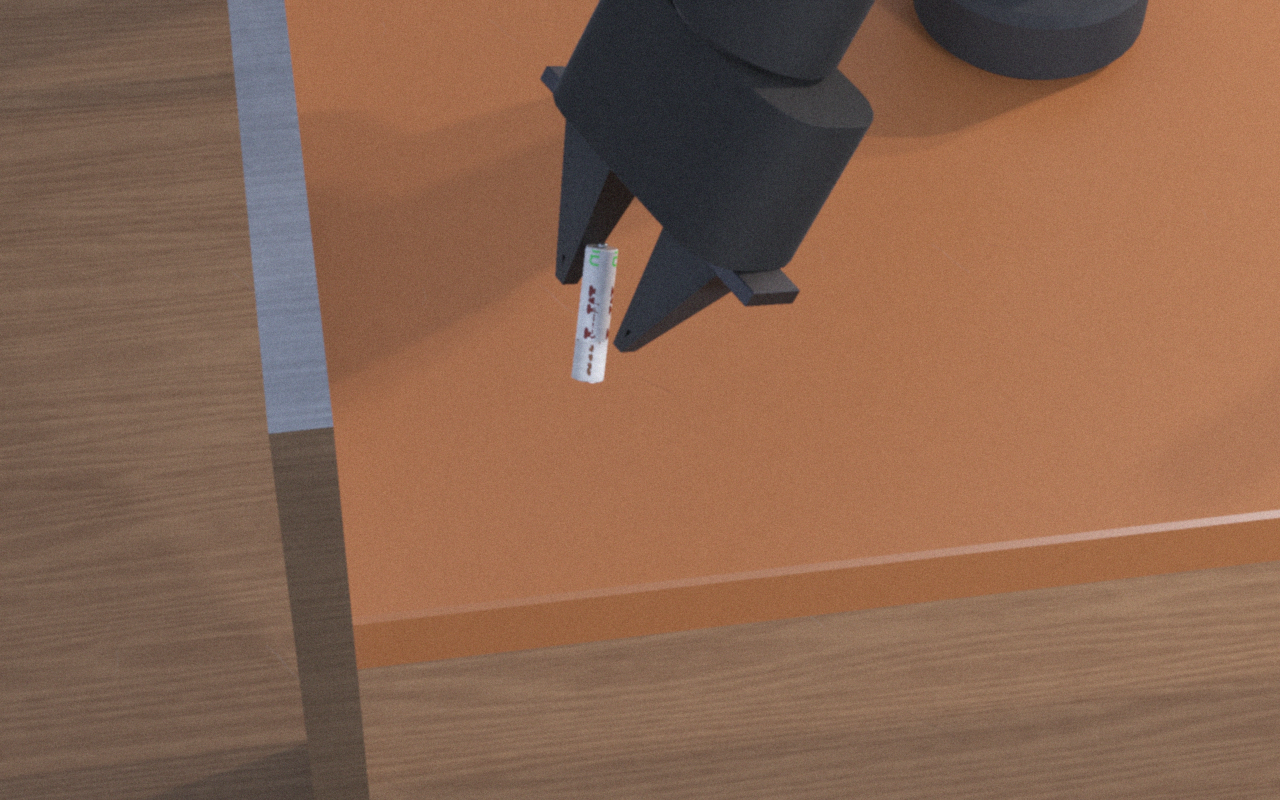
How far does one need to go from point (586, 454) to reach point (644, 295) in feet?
0.446

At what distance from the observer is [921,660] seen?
1939 mm

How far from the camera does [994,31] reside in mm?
1097

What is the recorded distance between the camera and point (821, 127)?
2.608 feet

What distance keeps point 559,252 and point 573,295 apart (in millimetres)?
146

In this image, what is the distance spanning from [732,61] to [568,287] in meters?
0.245

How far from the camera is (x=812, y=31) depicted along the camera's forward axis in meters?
0.795

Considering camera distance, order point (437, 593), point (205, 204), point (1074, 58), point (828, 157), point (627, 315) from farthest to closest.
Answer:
point (205, 204), point (1074, 58), point (437, 593), point (627, 315), point (828, 157)

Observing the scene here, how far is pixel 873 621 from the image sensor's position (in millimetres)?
1961

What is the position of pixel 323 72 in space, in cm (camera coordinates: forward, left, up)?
(111.0, 13.0, 13.4)

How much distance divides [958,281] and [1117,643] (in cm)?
96.5

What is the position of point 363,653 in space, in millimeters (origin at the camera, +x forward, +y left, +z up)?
(943, 96, -88)

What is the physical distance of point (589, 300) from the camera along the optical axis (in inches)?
34.49

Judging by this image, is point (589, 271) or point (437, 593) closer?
point (589, 271)

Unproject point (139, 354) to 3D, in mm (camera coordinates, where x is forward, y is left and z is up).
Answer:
(2115, 391, 36)

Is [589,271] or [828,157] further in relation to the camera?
[589,271]

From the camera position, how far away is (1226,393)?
1006mm

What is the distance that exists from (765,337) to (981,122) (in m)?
0.151

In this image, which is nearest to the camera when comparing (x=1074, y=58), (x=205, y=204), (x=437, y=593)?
(x=437, y=593)

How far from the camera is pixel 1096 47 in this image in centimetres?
110.5

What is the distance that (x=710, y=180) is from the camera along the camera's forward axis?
2.650 ft

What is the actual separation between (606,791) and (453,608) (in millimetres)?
949
